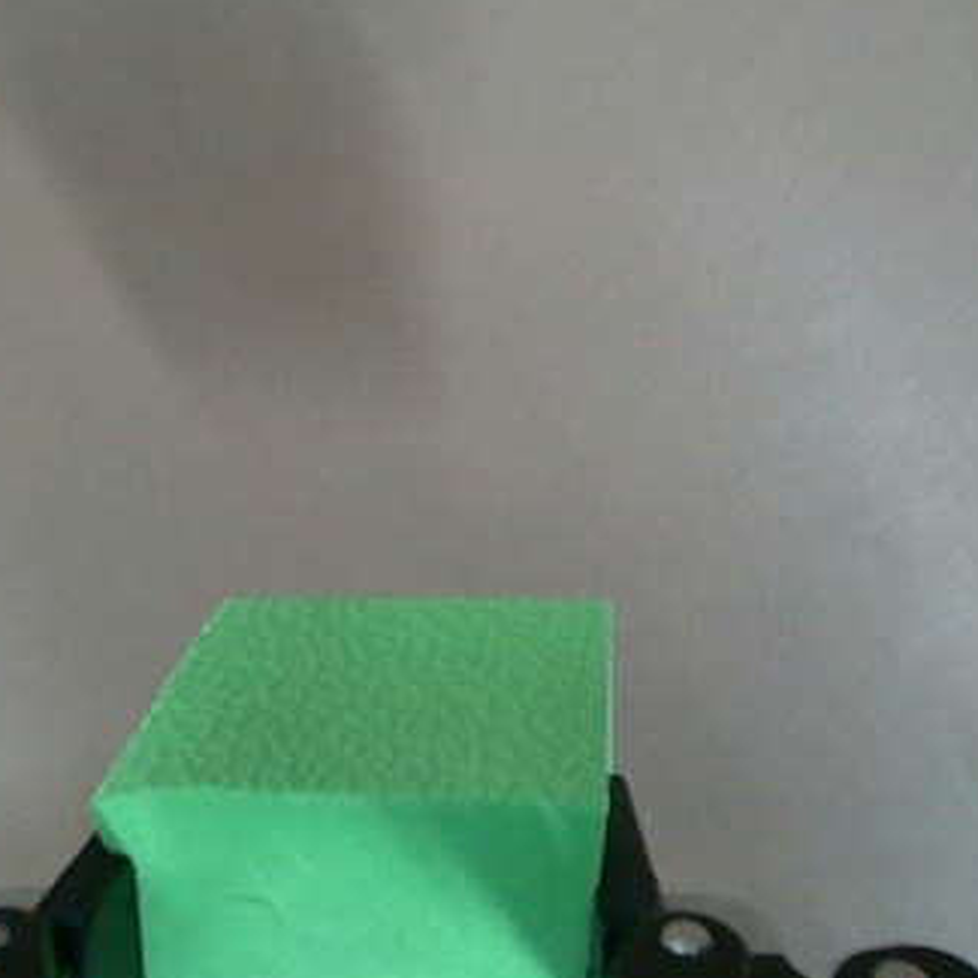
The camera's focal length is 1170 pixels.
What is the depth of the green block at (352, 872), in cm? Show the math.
True size ≈ 5.1 cm
Edge pixels: (140, 872), (596, 872)
Size in pixels = 596 − 140 = 456 px
Distance = focal length × true size / size in pixels = 1170 × 5.1 / 456 = 13.1 cm
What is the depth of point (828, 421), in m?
0.30
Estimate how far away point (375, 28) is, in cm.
27.2
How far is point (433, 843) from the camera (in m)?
0.12
